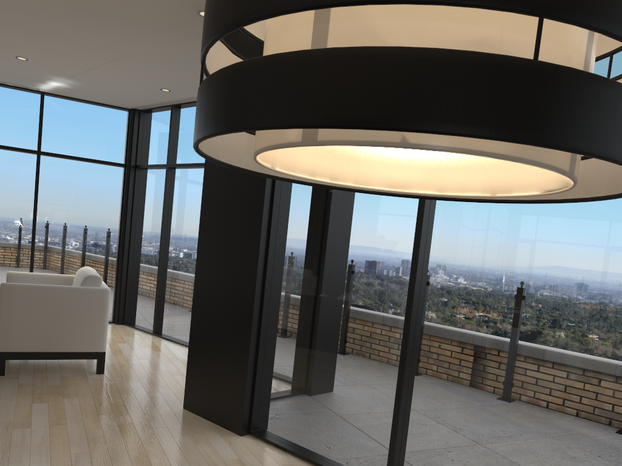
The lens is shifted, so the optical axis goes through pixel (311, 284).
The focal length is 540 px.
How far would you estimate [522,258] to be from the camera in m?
2.44

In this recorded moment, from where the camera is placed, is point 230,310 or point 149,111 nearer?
point 230,310

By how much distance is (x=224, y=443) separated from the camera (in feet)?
11.1

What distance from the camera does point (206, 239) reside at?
3.79m

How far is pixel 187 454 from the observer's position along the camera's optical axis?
10.4 feet

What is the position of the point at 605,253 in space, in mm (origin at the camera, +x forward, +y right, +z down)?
(2216, 1216, -128)

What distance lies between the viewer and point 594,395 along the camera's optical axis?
2235 mm

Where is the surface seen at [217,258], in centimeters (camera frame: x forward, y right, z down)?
(371, -64, -18)

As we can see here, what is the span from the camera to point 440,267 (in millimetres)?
2712

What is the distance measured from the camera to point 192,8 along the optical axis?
11.4 ft

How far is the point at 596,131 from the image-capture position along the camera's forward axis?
1.44ft

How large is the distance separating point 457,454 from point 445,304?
0.74m

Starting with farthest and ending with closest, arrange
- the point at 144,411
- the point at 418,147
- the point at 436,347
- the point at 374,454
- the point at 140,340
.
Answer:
the point at 140,340 → the point at 144,411 → the point at 374,454 → the point at 436,347 → the point at 418,147

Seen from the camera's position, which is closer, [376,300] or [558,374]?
[558,374]

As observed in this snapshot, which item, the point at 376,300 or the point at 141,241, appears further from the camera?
the point at 141,241

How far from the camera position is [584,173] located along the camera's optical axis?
0.75m

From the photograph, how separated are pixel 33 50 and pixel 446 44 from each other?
530 centimetres

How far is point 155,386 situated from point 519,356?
3035 millimetres

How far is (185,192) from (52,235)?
183 centimetres

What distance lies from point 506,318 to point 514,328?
0.06m

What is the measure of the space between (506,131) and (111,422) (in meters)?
3.61

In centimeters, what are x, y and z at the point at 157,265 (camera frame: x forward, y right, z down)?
(651, -186, -23)

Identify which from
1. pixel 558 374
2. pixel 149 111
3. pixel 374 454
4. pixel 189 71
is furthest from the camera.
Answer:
pixel 149 111
